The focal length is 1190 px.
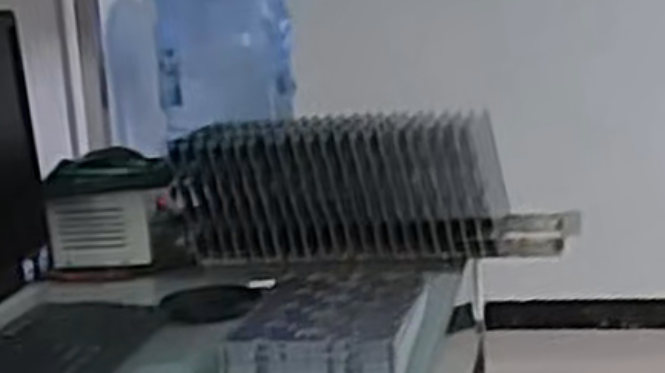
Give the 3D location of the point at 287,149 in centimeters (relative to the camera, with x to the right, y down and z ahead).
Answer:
(-5.9, -4.9, 158.0)

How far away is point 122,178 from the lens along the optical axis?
172.7 cm

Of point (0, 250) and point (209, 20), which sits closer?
point (0, 250)

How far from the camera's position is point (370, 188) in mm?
1581

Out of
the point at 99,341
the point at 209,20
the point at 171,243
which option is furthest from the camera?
the point at 209,20

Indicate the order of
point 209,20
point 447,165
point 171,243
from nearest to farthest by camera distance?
point 447,165 < point 171,243 < point 209,20

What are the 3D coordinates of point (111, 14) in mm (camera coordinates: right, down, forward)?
(-392, -305, 2120)

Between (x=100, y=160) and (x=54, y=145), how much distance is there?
5.61 inches

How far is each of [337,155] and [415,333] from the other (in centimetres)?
42.7

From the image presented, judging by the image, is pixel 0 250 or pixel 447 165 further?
pixel 447 165

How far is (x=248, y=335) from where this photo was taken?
116.9 cm

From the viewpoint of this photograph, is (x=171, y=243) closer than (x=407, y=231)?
No

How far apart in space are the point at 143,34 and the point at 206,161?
2.147 feet

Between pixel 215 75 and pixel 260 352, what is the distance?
3.303 ft

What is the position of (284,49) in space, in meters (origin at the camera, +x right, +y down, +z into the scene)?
(-0.082, -0.235, 2.055)

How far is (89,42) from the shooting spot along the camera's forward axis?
192.7cm

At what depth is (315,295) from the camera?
1262mm

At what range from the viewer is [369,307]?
47.39 inches

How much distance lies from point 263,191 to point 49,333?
0.380 m

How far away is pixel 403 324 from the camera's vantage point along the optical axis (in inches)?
45.53

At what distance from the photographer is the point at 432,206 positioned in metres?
1.570

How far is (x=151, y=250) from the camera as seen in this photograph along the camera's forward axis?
1.728 meters

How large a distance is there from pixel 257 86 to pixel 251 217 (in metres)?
0.522
